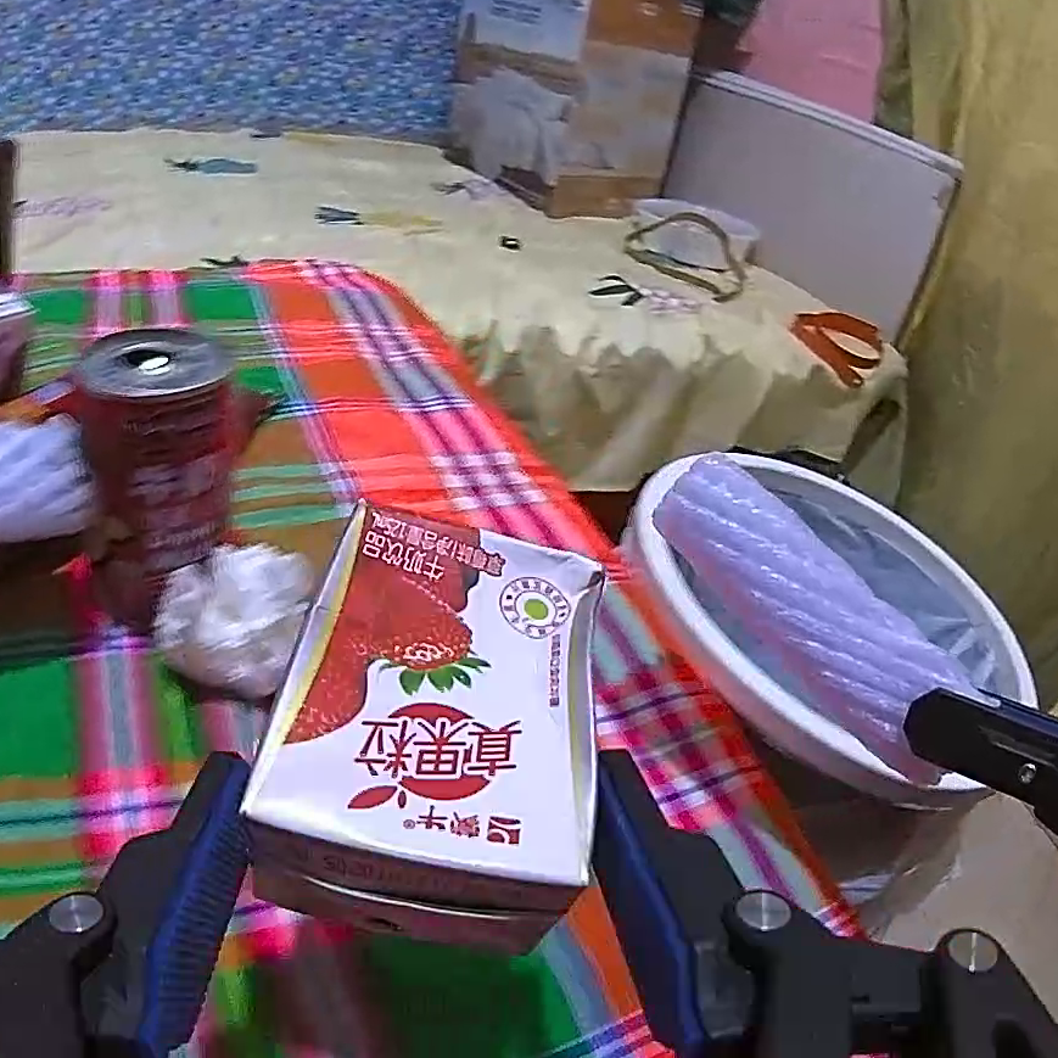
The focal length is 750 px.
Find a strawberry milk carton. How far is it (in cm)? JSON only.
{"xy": [432, 729], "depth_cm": 11.1}
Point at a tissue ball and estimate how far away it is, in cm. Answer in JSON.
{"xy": [231, 622], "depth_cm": 20.5}
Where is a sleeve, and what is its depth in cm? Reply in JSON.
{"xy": [784, 622], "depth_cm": 18.0}
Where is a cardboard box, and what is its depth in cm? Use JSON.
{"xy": [578, 73], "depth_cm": 107.1}
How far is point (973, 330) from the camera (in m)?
0.85
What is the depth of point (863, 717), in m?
0.17
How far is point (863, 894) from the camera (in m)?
0.27
